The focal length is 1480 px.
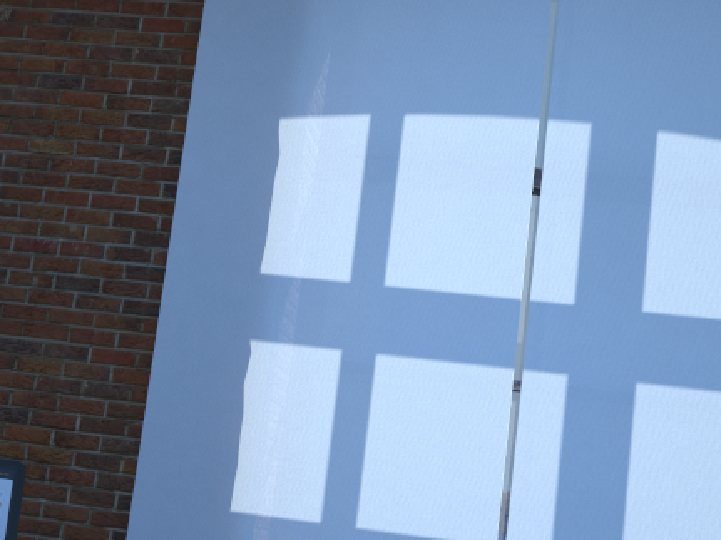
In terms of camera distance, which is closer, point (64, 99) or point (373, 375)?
point (373, 375)

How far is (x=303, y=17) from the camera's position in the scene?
563cm

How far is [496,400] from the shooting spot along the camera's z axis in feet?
17.3

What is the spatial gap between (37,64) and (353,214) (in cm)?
143

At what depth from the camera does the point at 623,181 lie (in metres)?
5.38

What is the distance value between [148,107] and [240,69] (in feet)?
1.31

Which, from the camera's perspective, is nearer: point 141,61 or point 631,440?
point 631,440

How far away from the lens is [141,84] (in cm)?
573

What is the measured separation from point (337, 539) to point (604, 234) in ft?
4.71

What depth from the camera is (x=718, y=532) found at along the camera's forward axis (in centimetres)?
511

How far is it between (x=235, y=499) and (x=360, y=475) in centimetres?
46

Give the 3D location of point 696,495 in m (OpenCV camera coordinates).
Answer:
(1.13, 0.76, 5.14)

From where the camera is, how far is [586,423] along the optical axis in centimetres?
523

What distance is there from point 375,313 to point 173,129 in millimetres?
1086

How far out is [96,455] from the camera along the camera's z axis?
17.9 ft

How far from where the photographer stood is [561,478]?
5.20 m

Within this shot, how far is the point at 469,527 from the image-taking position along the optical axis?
520 cm

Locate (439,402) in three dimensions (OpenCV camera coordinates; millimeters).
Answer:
(275, 467, 5292)

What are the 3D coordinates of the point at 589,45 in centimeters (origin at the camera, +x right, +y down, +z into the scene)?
(83, -82, 548)

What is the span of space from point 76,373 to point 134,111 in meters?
1.04

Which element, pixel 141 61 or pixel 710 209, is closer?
pixel 710 209
